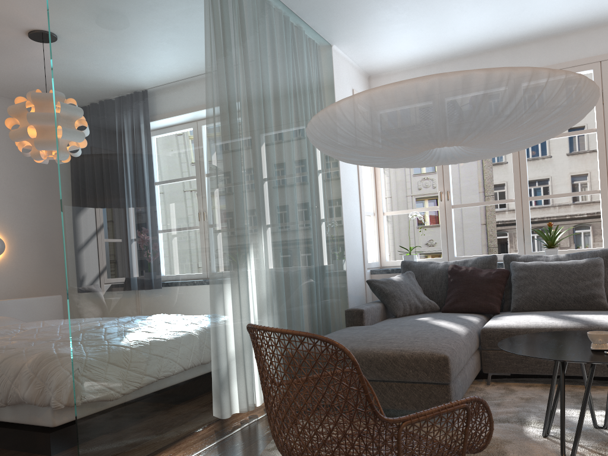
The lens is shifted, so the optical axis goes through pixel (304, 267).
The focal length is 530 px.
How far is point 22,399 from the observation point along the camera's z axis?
8.85 feet

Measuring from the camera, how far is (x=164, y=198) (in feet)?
8.28

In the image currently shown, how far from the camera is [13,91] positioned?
516 cm

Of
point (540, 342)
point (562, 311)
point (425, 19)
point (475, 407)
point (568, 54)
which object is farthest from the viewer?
point (568, 54)

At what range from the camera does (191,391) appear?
2620 mm

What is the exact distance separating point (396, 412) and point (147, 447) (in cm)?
144

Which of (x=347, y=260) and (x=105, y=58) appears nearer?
(x=105, y=58)

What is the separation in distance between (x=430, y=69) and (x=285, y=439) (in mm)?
4410

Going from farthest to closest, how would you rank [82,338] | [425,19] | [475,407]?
1. [425,19]
2. [82,338]
3. [475,407]

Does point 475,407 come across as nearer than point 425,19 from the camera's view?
Yes

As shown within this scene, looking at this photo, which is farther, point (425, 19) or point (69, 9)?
point (425, 19)

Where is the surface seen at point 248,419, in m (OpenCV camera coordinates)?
(-0.32, 0.89, 3.07)

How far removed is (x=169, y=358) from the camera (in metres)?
2.49

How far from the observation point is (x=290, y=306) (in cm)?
361

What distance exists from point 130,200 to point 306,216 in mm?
1780

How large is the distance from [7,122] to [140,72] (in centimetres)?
208

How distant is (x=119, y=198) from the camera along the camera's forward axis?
2262 mm

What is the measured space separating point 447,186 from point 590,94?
9.05ft

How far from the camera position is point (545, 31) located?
15.0 feet

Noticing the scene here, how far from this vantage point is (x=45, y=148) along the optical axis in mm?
3846

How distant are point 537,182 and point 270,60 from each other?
58.2 metres

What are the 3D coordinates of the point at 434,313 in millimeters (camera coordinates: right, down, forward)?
(1053, 372, 4222)

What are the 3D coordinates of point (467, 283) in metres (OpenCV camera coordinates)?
(1.32, 0.13, 4.24)
